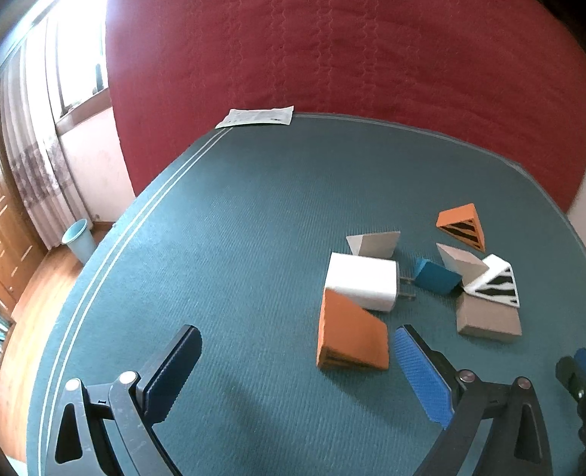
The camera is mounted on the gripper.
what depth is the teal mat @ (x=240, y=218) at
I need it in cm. 22.1 cm
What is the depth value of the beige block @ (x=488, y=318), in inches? 4.7 in
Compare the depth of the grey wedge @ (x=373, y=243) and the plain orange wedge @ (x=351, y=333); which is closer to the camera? The plain orange wedge
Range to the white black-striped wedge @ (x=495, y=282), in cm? 12.4 cm
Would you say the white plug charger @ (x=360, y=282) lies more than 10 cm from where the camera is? Yep
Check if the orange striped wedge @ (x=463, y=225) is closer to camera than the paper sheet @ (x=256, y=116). Yep
